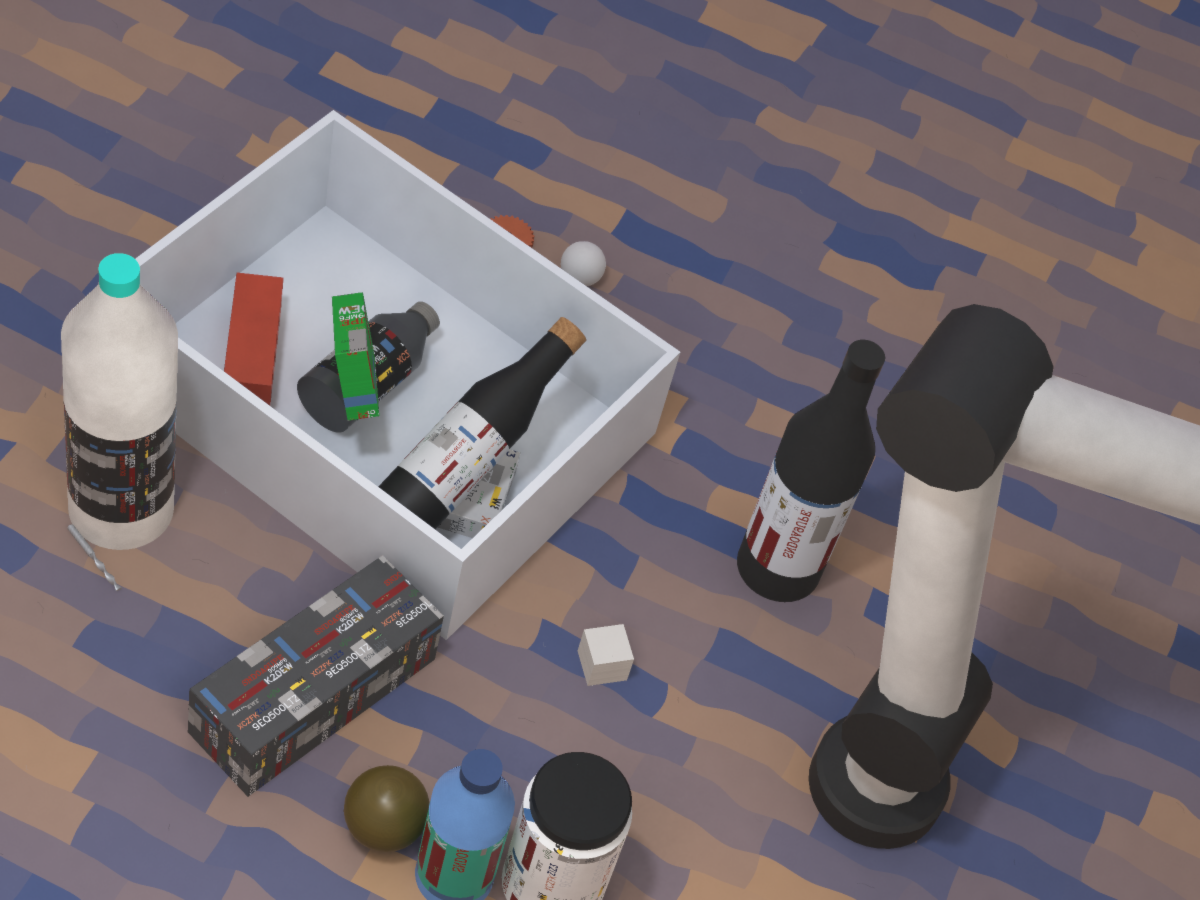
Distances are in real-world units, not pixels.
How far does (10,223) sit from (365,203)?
326 millimetres

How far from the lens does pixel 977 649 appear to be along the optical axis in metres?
1.976

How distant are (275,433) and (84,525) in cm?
17.9

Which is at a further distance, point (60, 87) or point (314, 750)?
point (60, 87)

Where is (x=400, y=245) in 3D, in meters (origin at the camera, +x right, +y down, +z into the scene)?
(-0.187, -0.191, 2.114)

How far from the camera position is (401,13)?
2.327 metres

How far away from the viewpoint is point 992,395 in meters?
1.466

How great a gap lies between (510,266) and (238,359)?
257 mm

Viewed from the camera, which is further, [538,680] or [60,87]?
[60,87]

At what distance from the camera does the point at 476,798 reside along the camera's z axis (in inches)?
64.42

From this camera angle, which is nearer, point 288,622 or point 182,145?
point 288,622

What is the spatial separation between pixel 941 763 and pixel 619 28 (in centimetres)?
96.9

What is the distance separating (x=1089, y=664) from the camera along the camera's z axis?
1986 mm

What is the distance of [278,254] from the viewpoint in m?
2.106

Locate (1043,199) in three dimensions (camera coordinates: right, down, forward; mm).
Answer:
(456, -258, 2321)

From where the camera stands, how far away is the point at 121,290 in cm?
166.8

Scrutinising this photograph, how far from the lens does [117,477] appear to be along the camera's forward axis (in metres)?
1.808
